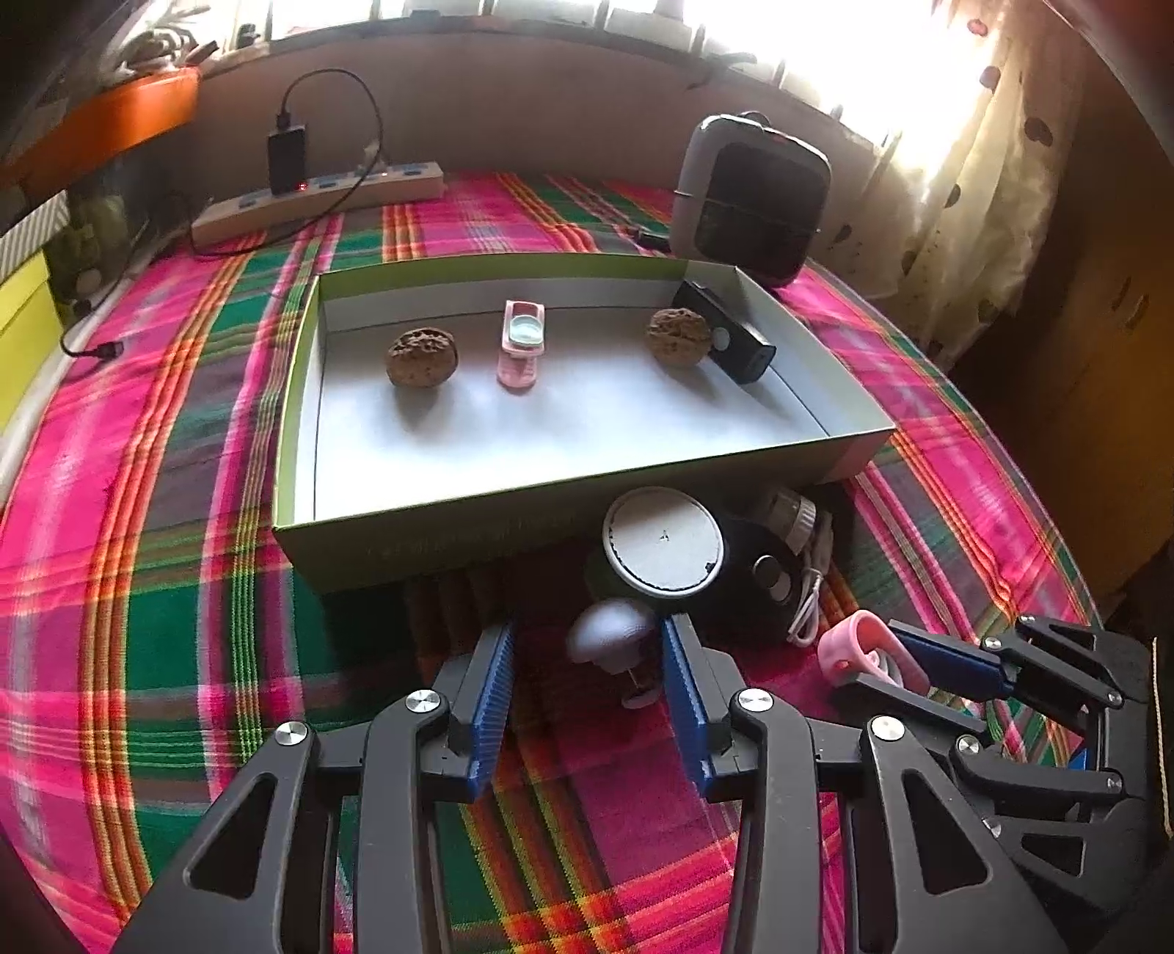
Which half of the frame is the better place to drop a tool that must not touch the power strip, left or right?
Right.

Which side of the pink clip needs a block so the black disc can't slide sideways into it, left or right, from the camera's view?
Right.

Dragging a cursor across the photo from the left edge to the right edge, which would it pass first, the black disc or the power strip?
The power strip.

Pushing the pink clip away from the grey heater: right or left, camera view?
Left.

